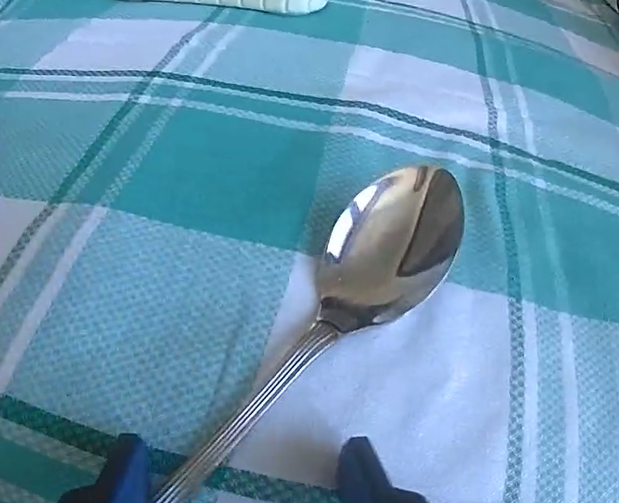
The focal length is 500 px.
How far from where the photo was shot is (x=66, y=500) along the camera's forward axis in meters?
0.076

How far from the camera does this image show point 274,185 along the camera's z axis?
0.185m

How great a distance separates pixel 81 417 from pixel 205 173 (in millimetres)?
102

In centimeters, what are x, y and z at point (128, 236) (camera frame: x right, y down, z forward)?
(-6.1, -0.6, 16.0)

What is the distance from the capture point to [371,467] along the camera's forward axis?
9.9 centimetres

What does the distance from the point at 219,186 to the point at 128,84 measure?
9.1cm

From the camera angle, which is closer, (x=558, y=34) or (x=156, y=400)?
(x=156, y=400)

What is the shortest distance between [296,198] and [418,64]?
0.472 ft

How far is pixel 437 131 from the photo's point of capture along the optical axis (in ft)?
0.744

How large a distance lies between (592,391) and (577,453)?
0.082 ft

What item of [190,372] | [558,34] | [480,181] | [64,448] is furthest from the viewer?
[558,34]

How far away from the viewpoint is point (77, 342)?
13.1 centimetres

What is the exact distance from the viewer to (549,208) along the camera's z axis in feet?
0.663

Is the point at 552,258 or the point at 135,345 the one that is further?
the point at 552,258

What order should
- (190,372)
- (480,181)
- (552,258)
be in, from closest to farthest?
(190,372) < (552,258) < (480,181)

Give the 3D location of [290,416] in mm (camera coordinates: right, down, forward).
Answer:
(-5, 44, 127)

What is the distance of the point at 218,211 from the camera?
0.566 feet

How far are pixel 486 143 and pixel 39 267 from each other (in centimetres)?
20.1

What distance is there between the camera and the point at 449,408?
135mm

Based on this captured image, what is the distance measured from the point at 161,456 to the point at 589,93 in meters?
0.341

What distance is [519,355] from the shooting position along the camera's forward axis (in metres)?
0.150

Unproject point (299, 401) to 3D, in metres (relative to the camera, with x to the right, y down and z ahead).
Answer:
(-0.002, 0.040, 0.130)
